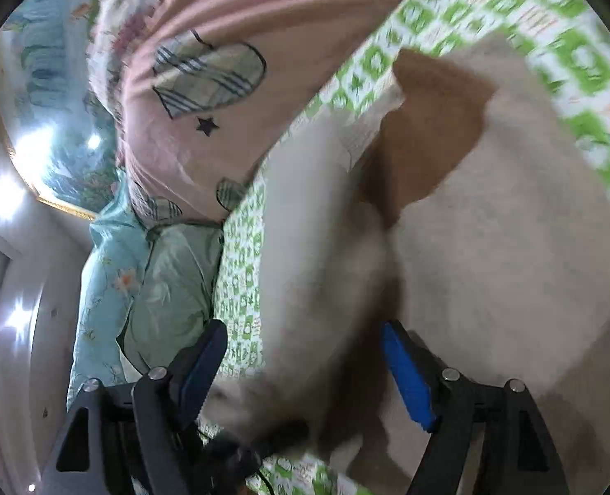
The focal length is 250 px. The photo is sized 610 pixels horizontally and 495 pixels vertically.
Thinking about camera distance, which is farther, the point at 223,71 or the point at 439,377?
the point at 223,71

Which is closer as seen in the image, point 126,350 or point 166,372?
point 166,372

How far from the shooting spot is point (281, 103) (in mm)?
364

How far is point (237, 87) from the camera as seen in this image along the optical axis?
33.5 cm

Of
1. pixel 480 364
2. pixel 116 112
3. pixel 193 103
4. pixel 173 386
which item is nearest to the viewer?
pixel 173 386

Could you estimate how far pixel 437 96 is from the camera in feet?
0.404

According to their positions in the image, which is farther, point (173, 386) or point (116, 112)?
point (116, 112)

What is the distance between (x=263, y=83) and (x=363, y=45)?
0.536 feet

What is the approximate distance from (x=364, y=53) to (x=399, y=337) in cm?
32.3

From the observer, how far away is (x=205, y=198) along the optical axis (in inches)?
23.74

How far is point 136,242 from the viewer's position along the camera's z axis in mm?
768

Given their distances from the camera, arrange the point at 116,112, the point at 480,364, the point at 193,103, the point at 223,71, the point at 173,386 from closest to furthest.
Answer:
1. the point at 173,386
2. the point at 480,364
3. the point at 223,71
4. the point at 193,103
5. the point at 116,112

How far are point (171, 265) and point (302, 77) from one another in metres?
0.618

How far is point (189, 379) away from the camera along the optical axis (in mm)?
73

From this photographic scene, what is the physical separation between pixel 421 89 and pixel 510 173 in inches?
3.30

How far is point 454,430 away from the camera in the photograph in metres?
0.048

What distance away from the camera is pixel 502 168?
0.311 feet

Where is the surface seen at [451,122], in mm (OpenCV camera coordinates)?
(87, -75, 119)

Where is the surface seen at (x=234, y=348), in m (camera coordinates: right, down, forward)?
(-0.144, 0.205, 0.473)

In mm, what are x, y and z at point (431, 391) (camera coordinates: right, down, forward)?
(42, 47, 67)

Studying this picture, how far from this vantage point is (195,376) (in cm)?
7.8

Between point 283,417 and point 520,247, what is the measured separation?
157 mm

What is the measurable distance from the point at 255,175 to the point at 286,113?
0.580 ft
